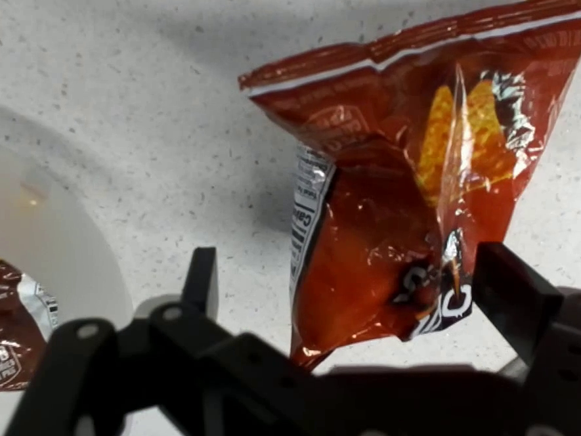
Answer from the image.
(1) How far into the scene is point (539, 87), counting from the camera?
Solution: ~16.7 cm
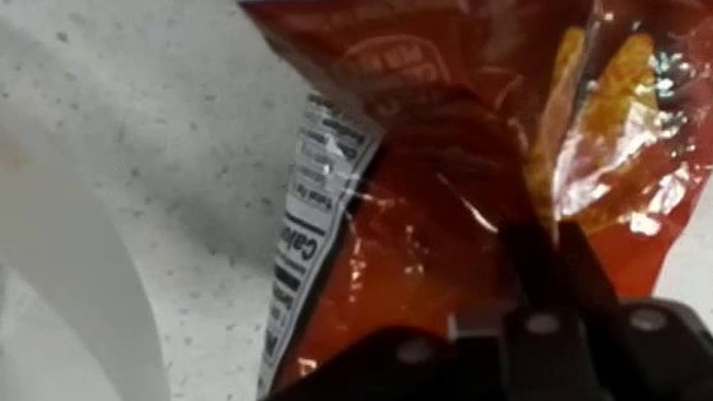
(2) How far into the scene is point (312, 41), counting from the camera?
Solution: ~16.0 cm
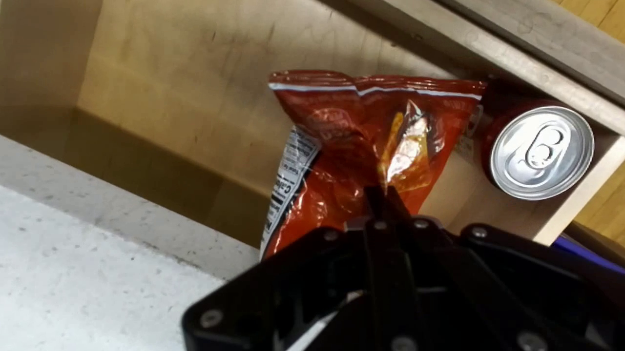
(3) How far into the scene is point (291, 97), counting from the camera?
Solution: ~16.2 cm
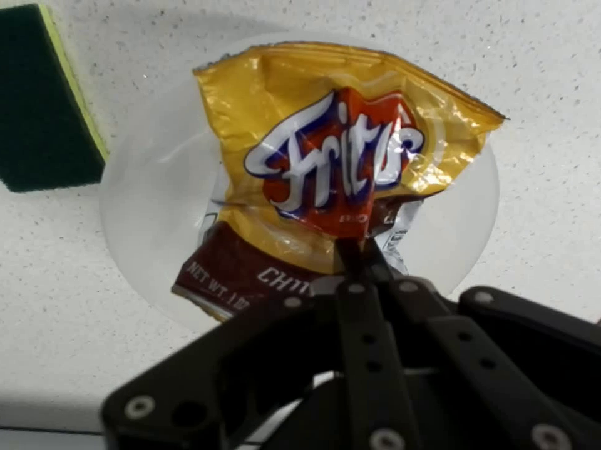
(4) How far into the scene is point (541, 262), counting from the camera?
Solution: ~38.8 cm
